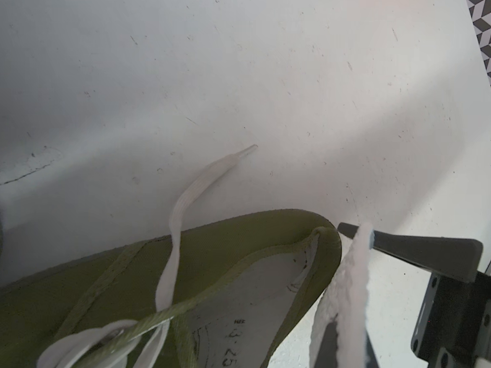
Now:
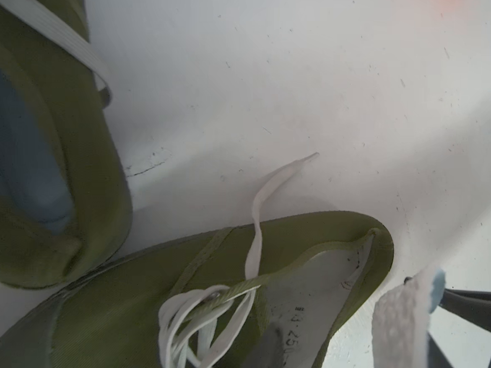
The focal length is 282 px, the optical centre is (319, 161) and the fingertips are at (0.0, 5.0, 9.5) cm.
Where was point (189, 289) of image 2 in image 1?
[81, 329]
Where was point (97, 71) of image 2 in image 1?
out of view
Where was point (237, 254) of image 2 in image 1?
[149, 276]
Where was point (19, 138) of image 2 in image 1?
out of view
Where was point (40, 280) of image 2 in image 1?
out of view
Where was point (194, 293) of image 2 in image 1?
[87, 335]
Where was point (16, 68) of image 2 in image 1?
out of view
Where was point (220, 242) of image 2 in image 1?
[128, 261]
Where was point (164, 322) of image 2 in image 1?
out of view
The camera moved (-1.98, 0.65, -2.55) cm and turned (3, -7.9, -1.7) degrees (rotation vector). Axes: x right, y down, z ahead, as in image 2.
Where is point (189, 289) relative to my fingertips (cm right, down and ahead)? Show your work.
Same point in image 1: (81, 329)
Lens distortion: small
Without the rotation = (81, 329) rotated by (-3, 7.9, 1.7) degrees = (131, 325)
Parallax in x = 131 − 189 = -58 px
Pixels from centre = 131 − 319 = -188 px
Depth = (focal length × move right − pixels from centre × move ahead) / parallax = (282 × (-1.98) − (-188) × (-2.55)) / (-58) = (-558.36 − 479.4) / (-58) = -1037.76 / (-58) = 17.9 cm
Right of the camera ≈ -8.3 cm
Down from the camera ≈ 7.7 cm
Offset = (right, down, depth) − fingertips = (-8.3, 7.7, 17.9) − (0.0, 5.0, 9.5) = (-8.3, 2.7, 8.4) cm
If I closed now, would that point be between the fingertips? no
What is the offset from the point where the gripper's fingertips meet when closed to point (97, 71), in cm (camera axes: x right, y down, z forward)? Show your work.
Same point in image 1: out of view, so can't triangulate
Estimated depth ≈ 16.5 cm
Right of the camera ≈ -13.1 cm
Down from the camera ≈ -4.9 cm
Offset = (right, down, depth) − fingertips = (-13.1, -4.9, 16.5) − (0.0, 5.0, 9.5) = (-13.1, -9.9, 7.0) cm
If I closed now, would that point be between the fingertips? no
